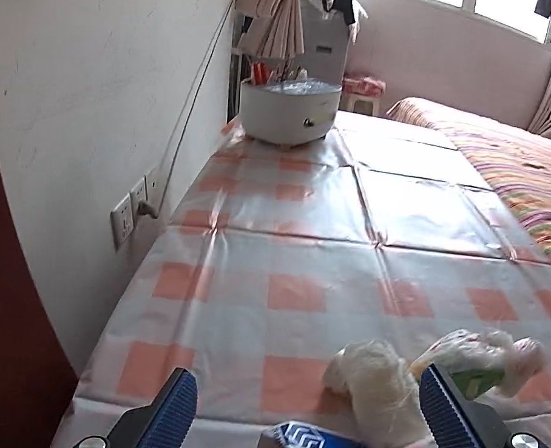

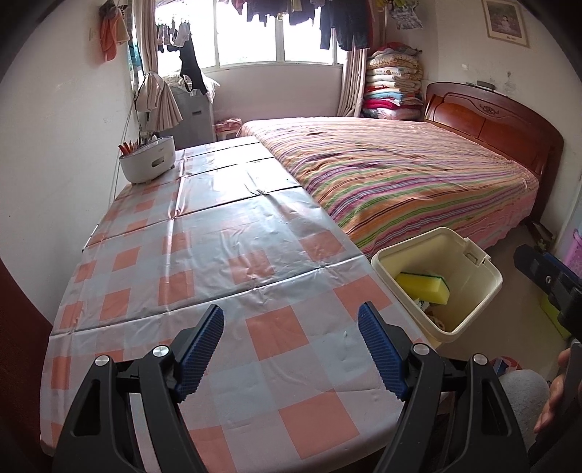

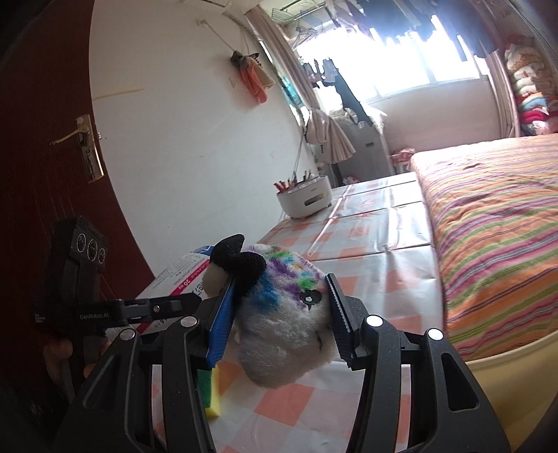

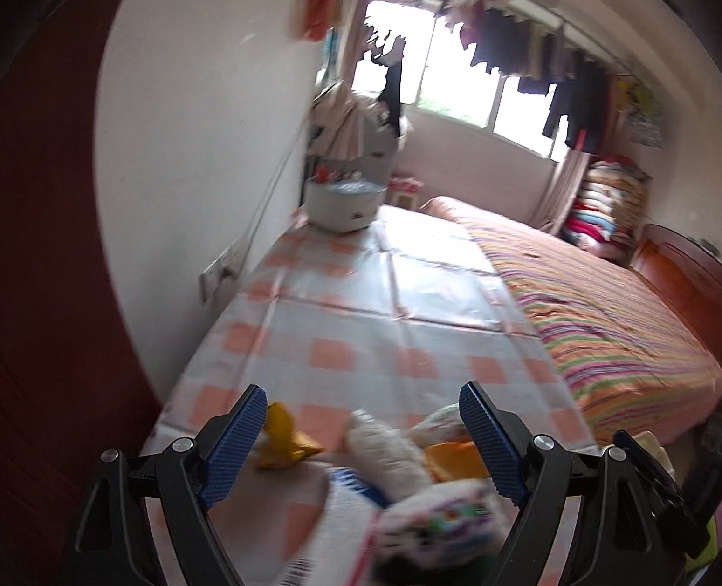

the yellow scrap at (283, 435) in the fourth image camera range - 19 cm
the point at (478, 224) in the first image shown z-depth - 53 cm
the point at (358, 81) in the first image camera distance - 227 cm
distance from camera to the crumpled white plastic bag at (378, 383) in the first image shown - 21 cm
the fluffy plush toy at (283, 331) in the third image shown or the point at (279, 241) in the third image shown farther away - the point at (279, 241) in the third image shown
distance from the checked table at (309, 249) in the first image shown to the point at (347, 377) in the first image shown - 21 cm
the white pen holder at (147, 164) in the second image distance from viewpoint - 57 cm
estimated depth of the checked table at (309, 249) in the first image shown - 43 cm
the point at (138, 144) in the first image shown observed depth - 77 cm
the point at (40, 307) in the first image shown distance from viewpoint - 23 cm
